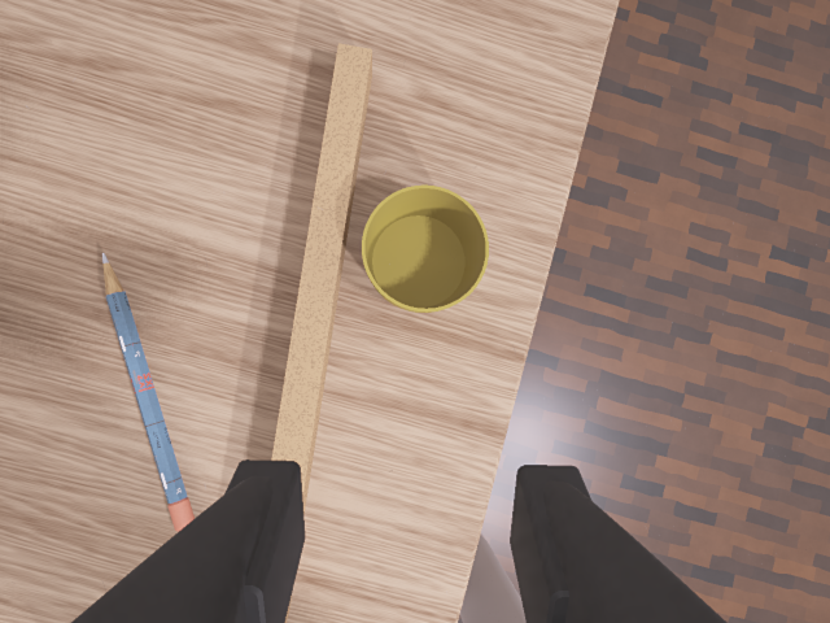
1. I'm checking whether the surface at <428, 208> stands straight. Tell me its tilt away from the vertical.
~7°.
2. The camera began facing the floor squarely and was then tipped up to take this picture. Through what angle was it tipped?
~6°.
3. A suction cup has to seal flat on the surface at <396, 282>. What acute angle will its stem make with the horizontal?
~90°.
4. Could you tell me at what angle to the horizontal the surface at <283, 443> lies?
~0°.
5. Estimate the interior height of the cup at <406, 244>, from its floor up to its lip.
~4 cm.
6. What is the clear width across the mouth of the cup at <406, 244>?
~5 cm.
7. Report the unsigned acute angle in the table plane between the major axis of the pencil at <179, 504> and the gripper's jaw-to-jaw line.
~71°.
